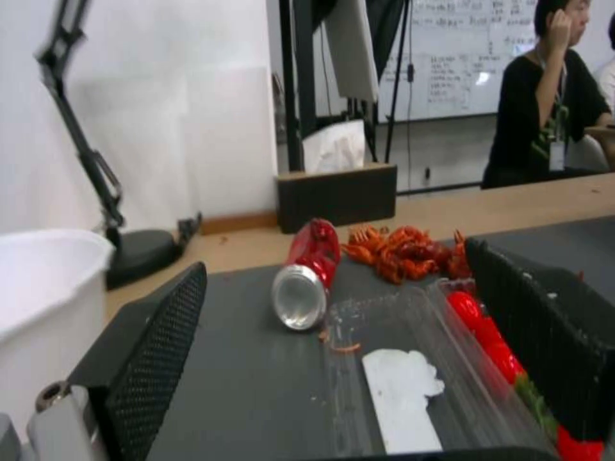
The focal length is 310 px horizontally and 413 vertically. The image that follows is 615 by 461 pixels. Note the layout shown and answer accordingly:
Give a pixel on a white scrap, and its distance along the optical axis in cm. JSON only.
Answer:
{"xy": [403, 397], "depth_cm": 23.1}

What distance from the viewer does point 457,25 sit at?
234.8 cm

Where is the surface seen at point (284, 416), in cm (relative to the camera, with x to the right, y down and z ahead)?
(-1.7, 10.1, 23.3)

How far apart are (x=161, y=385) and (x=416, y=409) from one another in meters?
0.19

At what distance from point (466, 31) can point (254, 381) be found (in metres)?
2.76

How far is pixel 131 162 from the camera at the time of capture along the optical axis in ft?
2.05

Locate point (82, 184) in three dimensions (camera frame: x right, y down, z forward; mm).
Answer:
(-449, -78, 619)

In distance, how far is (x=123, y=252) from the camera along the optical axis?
19.80 inches

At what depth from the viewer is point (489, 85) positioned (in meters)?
2.48

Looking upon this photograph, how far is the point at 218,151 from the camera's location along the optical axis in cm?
60.9

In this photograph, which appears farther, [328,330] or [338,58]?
[338,58]

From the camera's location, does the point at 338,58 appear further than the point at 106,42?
Yes

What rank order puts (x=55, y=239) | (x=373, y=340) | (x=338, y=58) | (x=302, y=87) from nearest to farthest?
(x=373, y=340), (x=55, y=239), (x=302, y=87), (x=338, y=58)

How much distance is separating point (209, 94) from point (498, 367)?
56.4cm

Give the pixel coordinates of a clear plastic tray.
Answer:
(393,324)

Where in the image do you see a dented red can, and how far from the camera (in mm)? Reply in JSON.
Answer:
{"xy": [309, 272], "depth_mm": 310}

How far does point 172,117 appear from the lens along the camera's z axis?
0.62 m

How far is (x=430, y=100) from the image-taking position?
2.44m

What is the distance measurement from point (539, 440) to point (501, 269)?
0.15 metres

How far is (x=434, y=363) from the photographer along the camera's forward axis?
0.25m
